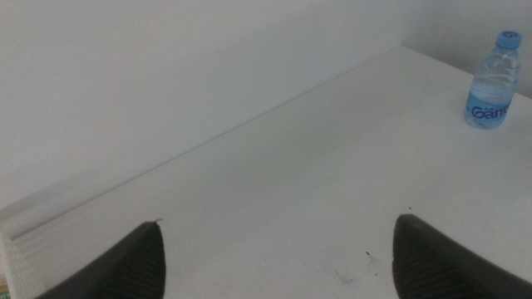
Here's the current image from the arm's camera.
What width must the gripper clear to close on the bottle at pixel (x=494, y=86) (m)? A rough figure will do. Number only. 0.06
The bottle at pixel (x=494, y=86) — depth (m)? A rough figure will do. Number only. 0.57
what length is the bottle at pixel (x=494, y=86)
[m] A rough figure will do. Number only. 0.16
